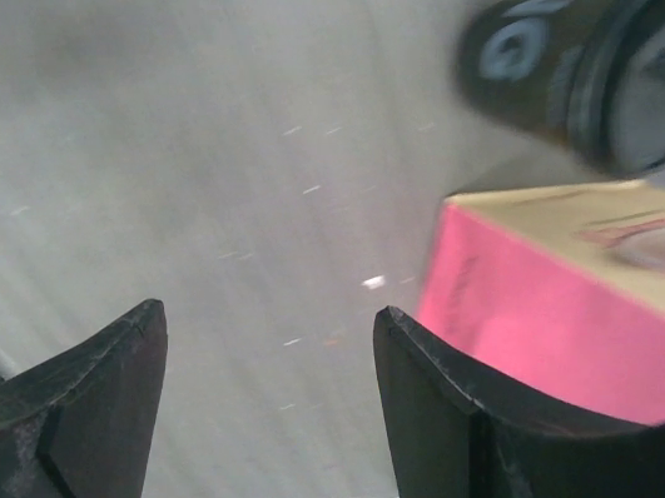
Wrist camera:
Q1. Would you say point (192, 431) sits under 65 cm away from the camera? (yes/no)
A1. yes

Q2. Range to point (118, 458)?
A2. 10.2 cm

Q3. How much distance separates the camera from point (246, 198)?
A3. 26.9 cm

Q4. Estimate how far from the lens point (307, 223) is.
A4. 29.5 cm

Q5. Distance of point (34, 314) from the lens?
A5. 23.2 cm

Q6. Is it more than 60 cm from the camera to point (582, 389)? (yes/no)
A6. no

